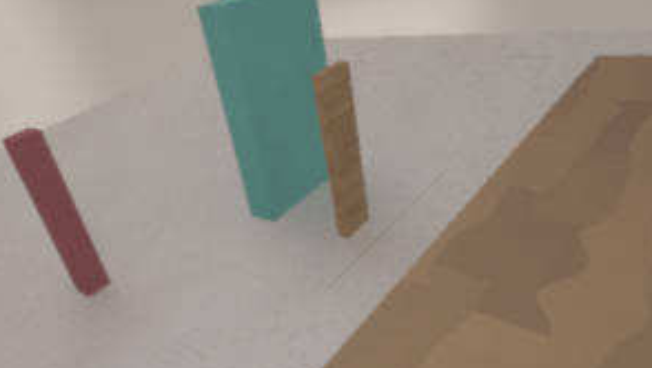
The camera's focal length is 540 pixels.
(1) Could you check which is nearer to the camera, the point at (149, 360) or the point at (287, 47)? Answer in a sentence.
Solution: In the comparison between the point at (149, 360) and the point at (287, 47), the closer to the camera is the point at (149, 360).
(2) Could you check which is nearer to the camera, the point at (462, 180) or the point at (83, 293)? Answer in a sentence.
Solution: In the comparison between the point at (462, 180) and the point at (83, 293), the closer to the camera is the point at (83, 293).
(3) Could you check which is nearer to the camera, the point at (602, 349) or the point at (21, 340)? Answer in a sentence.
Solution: In the comparison between the point at (602, 349) and the point at (21, 340), the closer to the camera is the point at (602, 349).
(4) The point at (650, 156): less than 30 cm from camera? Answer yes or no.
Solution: no
